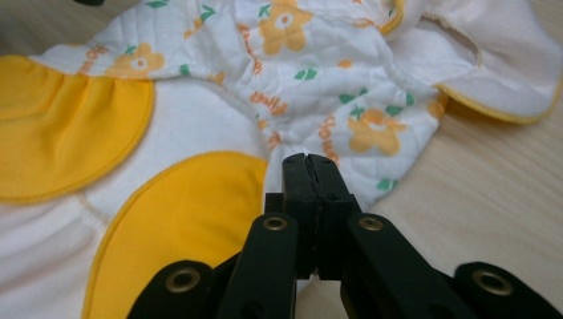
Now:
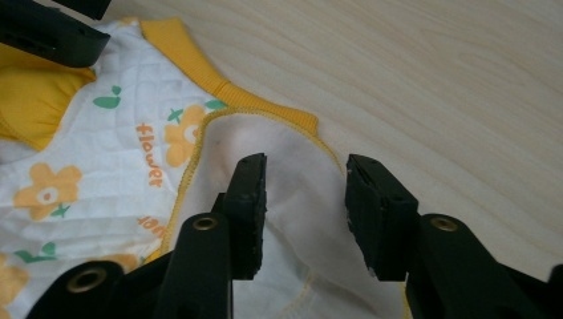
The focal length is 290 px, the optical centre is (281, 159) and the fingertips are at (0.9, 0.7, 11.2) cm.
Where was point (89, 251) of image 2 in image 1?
[258, 85]
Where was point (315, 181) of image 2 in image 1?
[460, 29]
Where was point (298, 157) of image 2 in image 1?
[444, 7]
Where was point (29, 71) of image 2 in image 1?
out of view
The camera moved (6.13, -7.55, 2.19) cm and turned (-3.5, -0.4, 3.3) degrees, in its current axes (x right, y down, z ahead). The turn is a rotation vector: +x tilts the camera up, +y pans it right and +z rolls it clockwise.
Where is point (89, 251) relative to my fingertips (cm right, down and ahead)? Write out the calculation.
Match in image 1: (258, 85)
Lens distortion: small
Corrected for the turn = (258, 85) rotated by (3.5, 0.4, -3.3) degrees = (255, 67)
Parallax in y = 67 - 251 = -184 px
Pixels from centre = 67 - 159 = -92 px
Depth = (focal length × move down - pixels from centre × move ahead) / parallax = (290 × (-7.55) - (-92) × 2.19) / (-184) = (-2189.5 - (-201.48)) / (-184) = -1988.02 / (-184) = 10.8 cm
Right of the camera = (x - centre x) × depth / focal length = (89 - 281) × 10.8 / 290 = -7.2 cm
Down from the camera = (y - centre y) × depth / focal length = (251 - 159) × 10.8 / 290 = 3.4 cm
Offset = (right, down, depth) - fingertips = (-7.2, 3.4, 10.8) - (0.9, 0.7, 11.2) = (-8.1, 2.7, -0.4) cm
Between the fingers? no
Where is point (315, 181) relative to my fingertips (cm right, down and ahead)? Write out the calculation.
Match in image 1: (460, 29)
Lens distortion: small
Corrected for the turn = (460, 29) rotated by (3.5, 0.4, -3.3) degrees = (460, -4)
Parallax in y = -4 - 181 = -185 px
Pixels from centre = -4 - 159 = -163 px
Depth = (focal length × move down - pixels from centre × move ahead) / parallax = (290 × (-7.55) - (-163) × 2.19) / (-185) = (-2189.5 - (-356.97)) / (-185) = -1832.53 / (-185) = 9.9 cm
Right of the camera = (x - centre x) × depth / focal length = (315 - 281) × 9.9 / 290 = 1.2 cm
Down from the camera = (y - centre y) × depth / focal length = (181 - 159) × 9.9 / 290 = 0.8 cm
Offset = (right, down, depth) - fingertips = (1.2, 0.8, 9.9) - (0.9, 0.7, 11.2) = (0.3, 0.1, -1.3) cm
Between the fingers? yes
